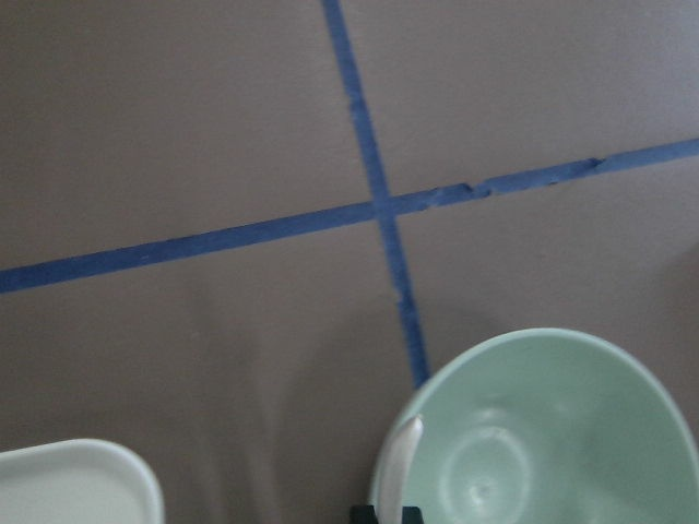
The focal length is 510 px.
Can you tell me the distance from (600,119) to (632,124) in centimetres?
2.2

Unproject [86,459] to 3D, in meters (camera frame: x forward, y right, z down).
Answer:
(0.203, -0.106, 0.078)

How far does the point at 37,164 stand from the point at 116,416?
0.384ft

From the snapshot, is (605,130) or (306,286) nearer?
(306,286)

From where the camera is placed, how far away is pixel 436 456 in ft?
0.747

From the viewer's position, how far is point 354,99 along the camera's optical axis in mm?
263

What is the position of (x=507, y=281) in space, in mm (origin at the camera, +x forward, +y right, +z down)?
(260, 81, 8)

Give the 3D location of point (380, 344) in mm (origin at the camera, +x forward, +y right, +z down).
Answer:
(241, 15, 38)

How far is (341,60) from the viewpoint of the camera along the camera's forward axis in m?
0.266

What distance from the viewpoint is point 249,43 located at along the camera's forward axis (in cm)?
25.7

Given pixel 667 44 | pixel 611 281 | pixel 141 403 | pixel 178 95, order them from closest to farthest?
pixel 141 403
pixel 178 95
pixel 611 281
pixel 667 44

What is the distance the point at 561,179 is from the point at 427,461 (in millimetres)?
166

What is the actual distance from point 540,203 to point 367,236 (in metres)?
0.098

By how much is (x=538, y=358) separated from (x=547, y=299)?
0.199 ft

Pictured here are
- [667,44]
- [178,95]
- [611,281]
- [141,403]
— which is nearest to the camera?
[141,403]

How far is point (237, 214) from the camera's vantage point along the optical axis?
24.0 cm

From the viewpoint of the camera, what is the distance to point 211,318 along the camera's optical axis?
0.749 feet

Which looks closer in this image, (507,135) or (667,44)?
(507,135)

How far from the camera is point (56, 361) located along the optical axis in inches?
8.38

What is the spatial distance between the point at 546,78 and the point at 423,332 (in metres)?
0.164

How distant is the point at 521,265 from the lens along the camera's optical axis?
0.864ft

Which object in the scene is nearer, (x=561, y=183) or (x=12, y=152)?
(x=12, y=152)

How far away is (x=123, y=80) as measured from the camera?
24.1cm
